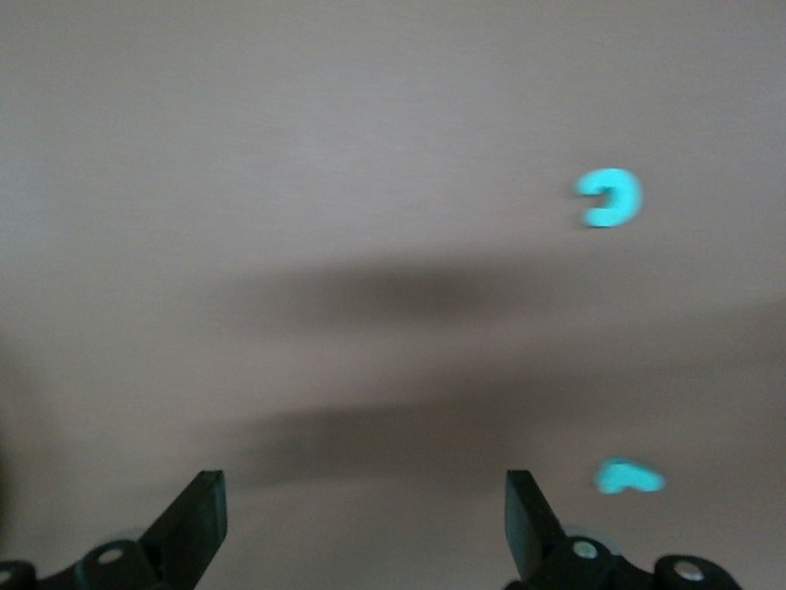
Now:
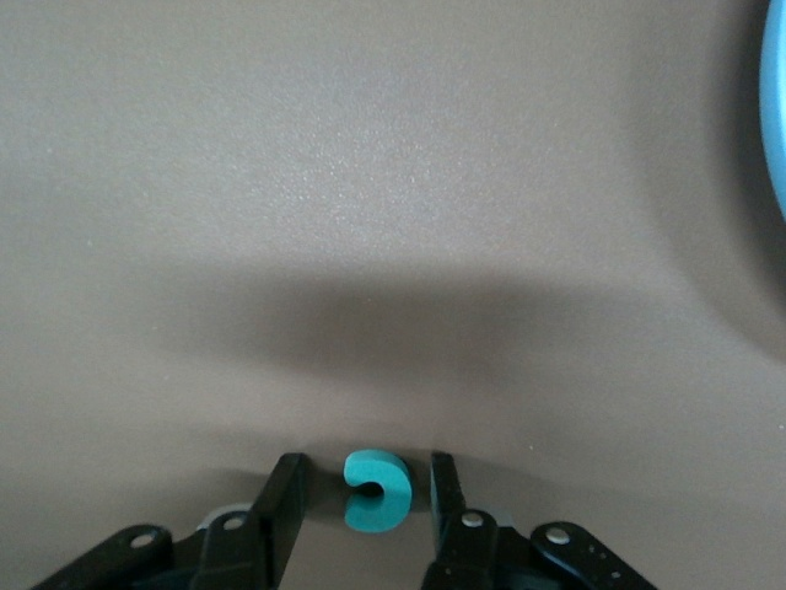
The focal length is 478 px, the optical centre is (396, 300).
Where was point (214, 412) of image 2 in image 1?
[474, 180]
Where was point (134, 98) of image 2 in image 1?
out of view
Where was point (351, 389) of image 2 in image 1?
[567, 129]
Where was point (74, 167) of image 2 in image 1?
[328, 31]
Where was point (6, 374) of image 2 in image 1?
[322, 201]
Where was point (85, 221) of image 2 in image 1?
[347, 68]
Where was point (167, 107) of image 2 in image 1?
out of view
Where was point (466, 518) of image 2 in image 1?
on the gripper
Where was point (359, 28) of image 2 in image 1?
out of view
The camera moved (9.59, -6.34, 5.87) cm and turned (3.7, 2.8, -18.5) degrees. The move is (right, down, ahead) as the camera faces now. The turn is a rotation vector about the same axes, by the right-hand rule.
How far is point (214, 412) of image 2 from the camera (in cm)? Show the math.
Same point in image 1: (474, 180)
Lens distortion: small
Without the rotation = (474, 180) rotated by (-3.7, -2.8, 18.5) degrees = (478, 239)
Shift in x = 478 - 214 = 264 px
Pixels from centre = 478 - 396 = 82 px
Depth = (focal length × move right - pixels from centre × move ahead) / shift = (478 × 9.59 - 82 × 5.87) / 264 = (4584.02 - 481.34) / 264 = 4102.68 / 264 = 15.5 cm
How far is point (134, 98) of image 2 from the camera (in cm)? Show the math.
Same point in image 1: out of view, so can't triangulate
Estimated depth ≈ 14.2 cm
